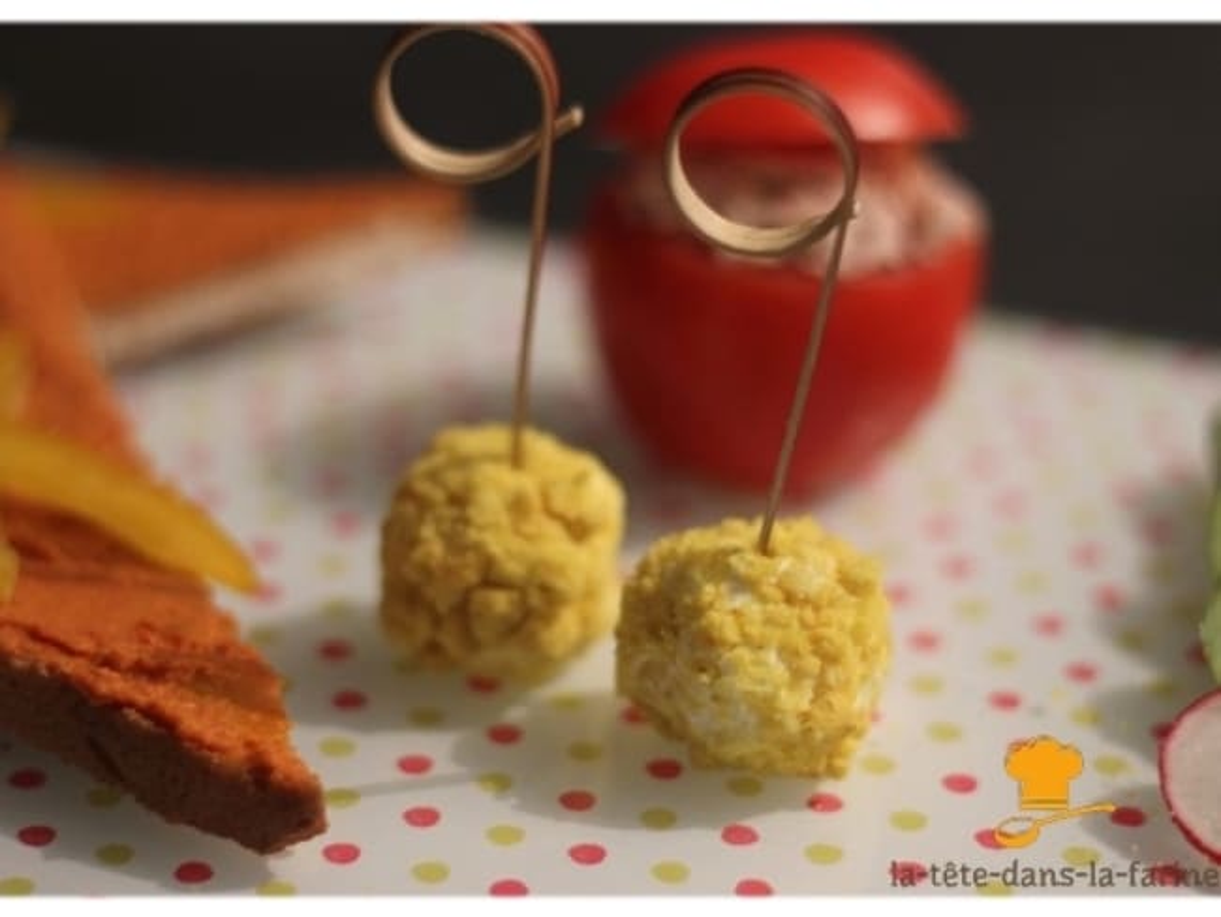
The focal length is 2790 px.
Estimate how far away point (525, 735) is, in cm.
27.6
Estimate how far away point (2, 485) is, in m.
0.279
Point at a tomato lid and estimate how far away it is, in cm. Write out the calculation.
Pixel: (784, 124)
Edges: (611, 106), (945, 91)
Size in the image = √((945 − 611)² + (106 − 91)²) = 334 px
Physical size ≈ 3.7 cm
Distance from the camera = focal length × physical size ÷ size in the image = 2790 × 3.7 ÷ 334 = 30.9 cm
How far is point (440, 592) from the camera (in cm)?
27.3
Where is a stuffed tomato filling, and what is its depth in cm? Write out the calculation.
Pixel: (810, 188)
Edges: (618, 188), (983, 215)
Size in the image = √((983 − 618)² + (215 − 188)²) = 366 px
Physical size ≈ 4.1 cm
Distance from the camera = focal length × physical size ÷ size in the image = 2790 × 4.1 ÷ 366 = 31.3 cm
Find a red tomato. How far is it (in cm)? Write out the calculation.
Pixel: (763, 314)
Edges: (748, 487), (808, 36)
Size in the image = √((808 − 748)² + (487 − 36)²) = 455 px
Physical size ≈ 5.2 cm
Distance from the camera = focal length × physical size ÷ size in the image = 2790 × 5.2 ÷ 455 = 31.9 cm
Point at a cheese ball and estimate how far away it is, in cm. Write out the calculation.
Pixel: (756, 645)
Edges: (622, 600), (880, 688)
Size in the image = √((880 − 622)² + (688 − 600)²) = 273 px
Physical size ≈ 2.5 cm
Distance from the camera = focal length × physical size ÷ size in the image = 2790 × 2.5 ÷ 273 = 25.5 cm
